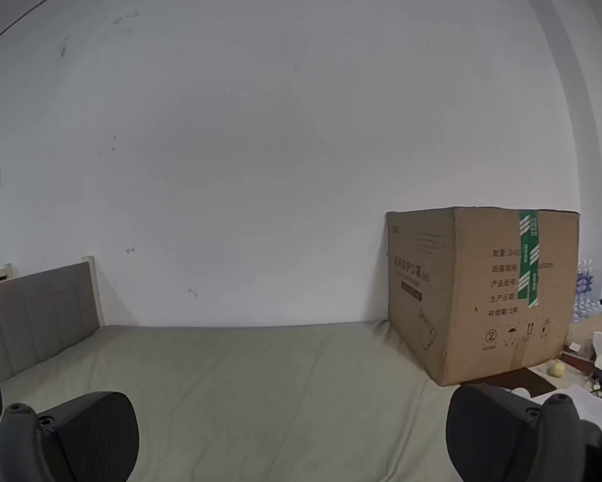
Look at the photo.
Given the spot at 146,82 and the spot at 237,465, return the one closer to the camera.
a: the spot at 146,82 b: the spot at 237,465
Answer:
b
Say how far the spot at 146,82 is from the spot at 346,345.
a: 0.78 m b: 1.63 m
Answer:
b
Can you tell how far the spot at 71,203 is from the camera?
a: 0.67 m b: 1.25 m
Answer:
b
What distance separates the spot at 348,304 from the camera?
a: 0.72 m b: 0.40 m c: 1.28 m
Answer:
c
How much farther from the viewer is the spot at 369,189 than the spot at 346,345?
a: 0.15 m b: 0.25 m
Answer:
b
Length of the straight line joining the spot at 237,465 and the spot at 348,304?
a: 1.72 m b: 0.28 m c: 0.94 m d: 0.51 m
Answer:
c
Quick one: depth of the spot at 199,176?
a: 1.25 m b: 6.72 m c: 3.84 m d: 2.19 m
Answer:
a
